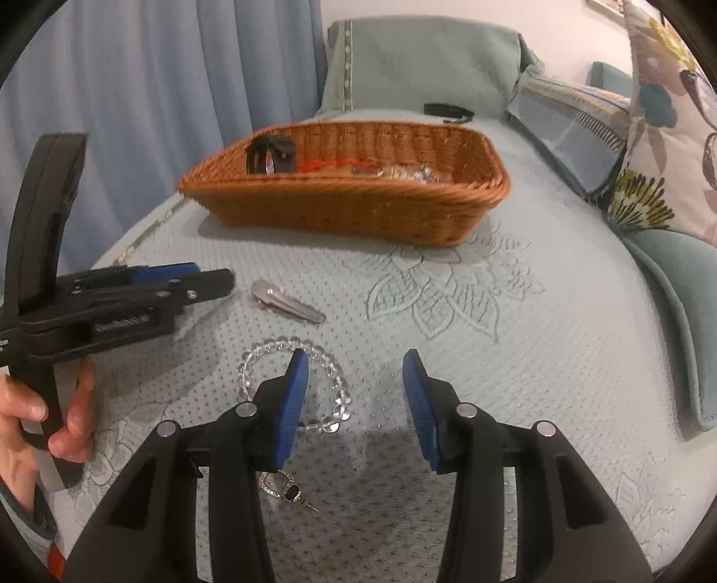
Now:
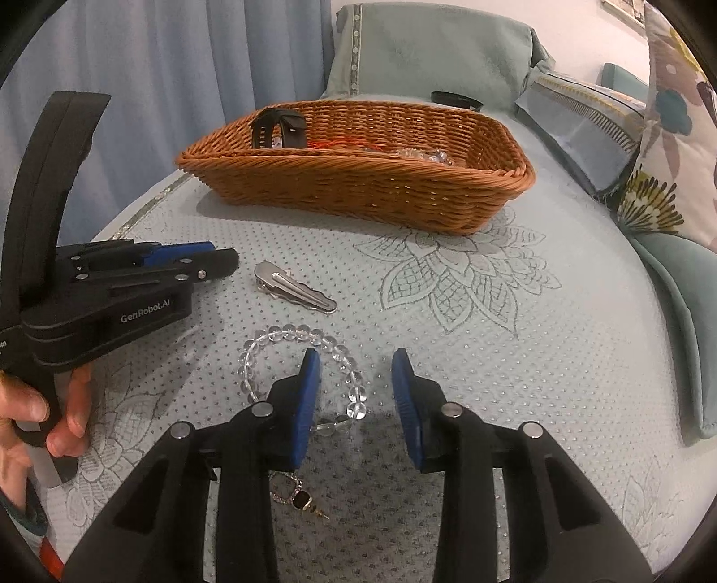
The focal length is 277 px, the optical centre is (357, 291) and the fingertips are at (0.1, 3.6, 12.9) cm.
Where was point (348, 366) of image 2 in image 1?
[334, 371]
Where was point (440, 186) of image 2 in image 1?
[419, 203]
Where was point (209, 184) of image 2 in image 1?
[208, 208]
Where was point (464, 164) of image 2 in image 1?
[450, 178]
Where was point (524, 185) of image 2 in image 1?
[499, 196]
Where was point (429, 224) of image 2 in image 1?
[414, 238]
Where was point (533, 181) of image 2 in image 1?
[509, 191]
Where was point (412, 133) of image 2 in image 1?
[399, 150]
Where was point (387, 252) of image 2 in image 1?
[374, 267]
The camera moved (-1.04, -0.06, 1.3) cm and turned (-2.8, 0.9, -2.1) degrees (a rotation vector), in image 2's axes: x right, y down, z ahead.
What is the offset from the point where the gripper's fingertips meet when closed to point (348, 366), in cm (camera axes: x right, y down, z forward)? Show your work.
Match in image 1: (334, 371)
Lens distortion: small
Corrected for the turn = (334, 371) rotated by (2.8, -0.9, 2.1) degrees = (327, 356)
Parallax in x = 327 - 348 = -21 px
Pixels from centre = 327 - 357 = -30 px
Depth = (focal length * move right - pixels from centre * move ahead) / parallax = (277 * (-1.04) - (-30) * 1.3) / (-21) = (-288.08 - (-39)) / (-21) = -249.08 / (-21) = 11.9 cm
Right of the camera = (x - centre x) * depth / focal length = (348 - 357) * 11.9 / 277 = -0.4 cm
Down from the camera = (y - centre y) * depth / focal length = (366 - 291) * 11.9 / 277 = 3.2 cm
From the fingertips = (right, down, depth) - fingertips = (-0.4, 3.2, 11.9) - (0.1, 3.6, 12.9) = (-0.5, -0.4, -1.0) cm
Between the fingers? yes
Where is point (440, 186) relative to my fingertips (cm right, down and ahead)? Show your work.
Match in image 1: (419, 203)
Lens distortion: too large to triangulate
Estimated depth ≈ 14.4 cm
Right of the camera ≈ 4.7 cm
Down from the camera ≈ -6.0 cm
From the fingertips = (right, down, depth) - fingertips = (4.7, -6.0, 14.4) - (0.1, 3.6, 12.9) = (4.6, -9.6, 1.5) cm
Between the fingers? no
